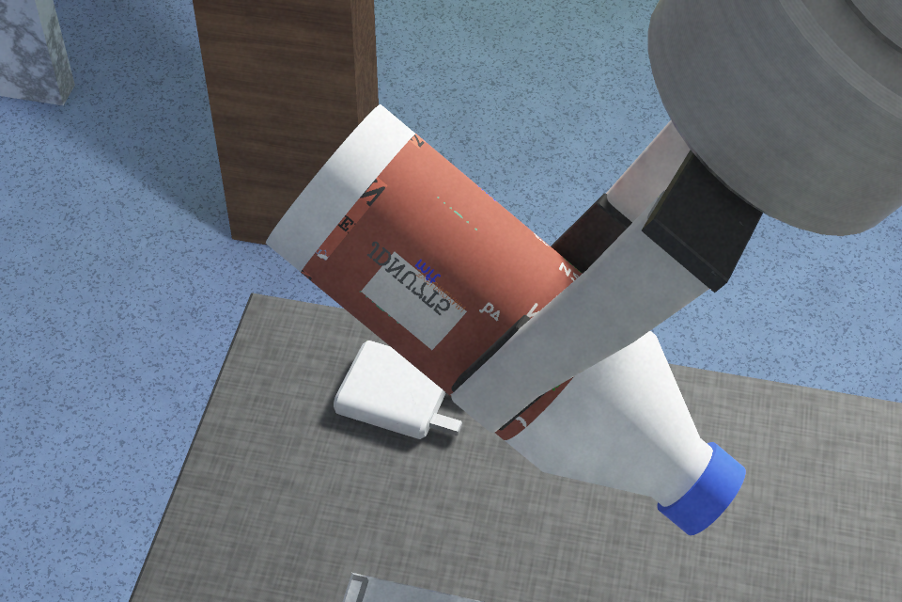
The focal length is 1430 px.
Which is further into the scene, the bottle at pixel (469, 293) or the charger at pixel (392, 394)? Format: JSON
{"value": "charger"}
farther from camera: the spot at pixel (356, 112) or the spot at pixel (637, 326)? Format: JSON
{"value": "spot at pixel (356, 112)"}
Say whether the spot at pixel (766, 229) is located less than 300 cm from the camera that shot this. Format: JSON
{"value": true}
